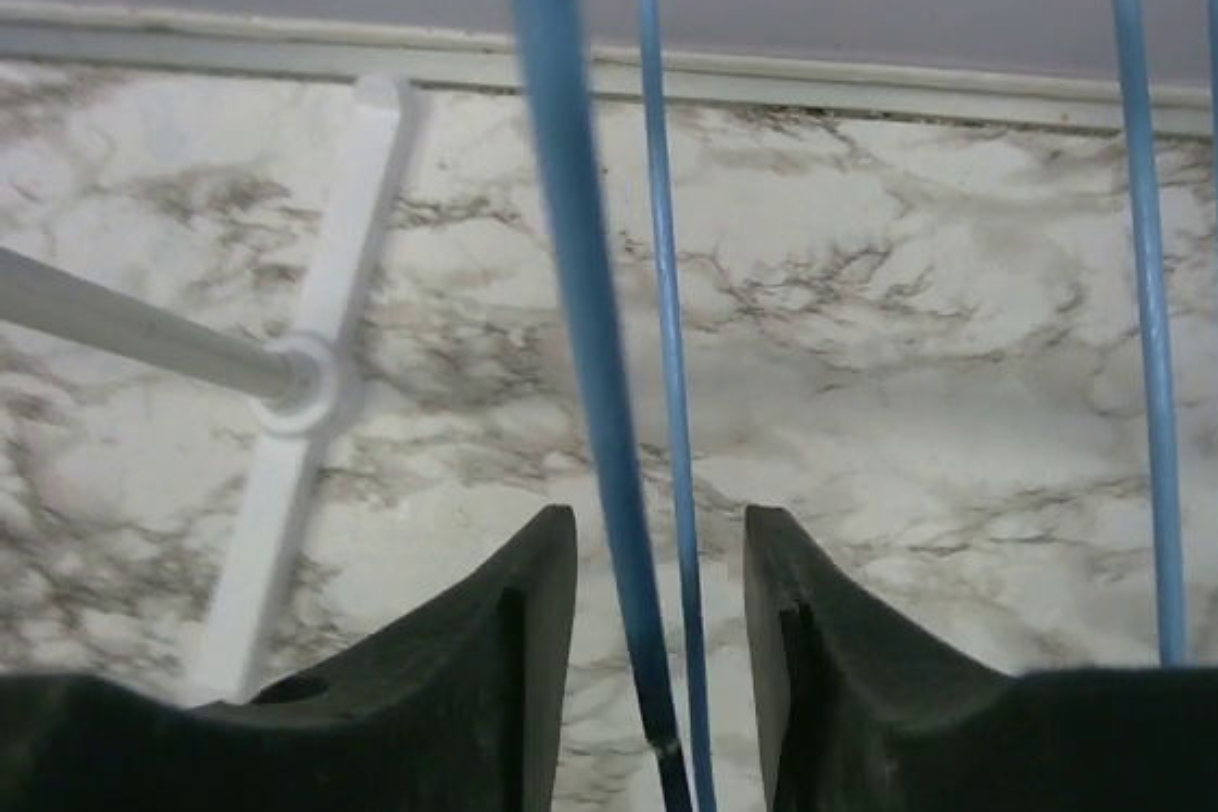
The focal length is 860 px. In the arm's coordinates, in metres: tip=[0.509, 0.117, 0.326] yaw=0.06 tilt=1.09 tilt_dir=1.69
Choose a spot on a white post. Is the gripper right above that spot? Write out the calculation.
White post: pixel (51, 300)
Spot straight below the gripper: (742, 564)
Error right in the picture ~ -0.232 m
Error up in the picture ~ 0.088 m
Picture right, in the arm's axes = (cos(yaw), sin(yaw)) = (cos(0.06), sin(0.06)) = (0.998, 0.060)
Picture up, in the arm's axes = (-sin(yaw), cos(yaw)) = (-0.060, 0.998)
Move = error right * picture right + error up * picture up = -0.232 * (0.998, 0.060) + 0.088 * (-0.060, 0.998) = (-0.237, 0.074) m
Target = tip + move = (0.509, 0.117) + (-0.237, 0.074) = (0.272, 0.191) m
Distance to move = sqrt((-0.237)**2 + 0.074**2) = 0.248 m
Lined up (within 0.02 m)? 0.248 >= 0.02, so no
